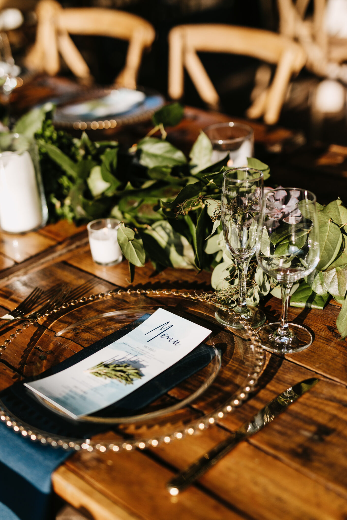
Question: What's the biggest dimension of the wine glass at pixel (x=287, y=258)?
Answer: Approximately 0.214 m.

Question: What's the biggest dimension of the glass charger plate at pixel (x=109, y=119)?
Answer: Approximately 0.271 m.

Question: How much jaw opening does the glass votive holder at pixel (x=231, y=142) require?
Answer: Roughly 0.087 m.

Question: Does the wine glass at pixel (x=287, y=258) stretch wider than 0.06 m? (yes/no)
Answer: yes

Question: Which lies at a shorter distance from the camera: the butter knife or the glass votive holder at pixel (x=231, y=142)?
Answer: That's the butter knife.

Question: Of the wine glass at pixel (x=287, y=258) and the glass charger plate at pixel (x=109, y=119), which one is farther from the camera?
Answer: I'd go with the glass charger plate.

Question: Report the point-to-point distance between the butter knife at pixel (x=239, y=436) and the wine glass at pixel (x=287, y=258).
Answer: Around 0.237 m, point to point.

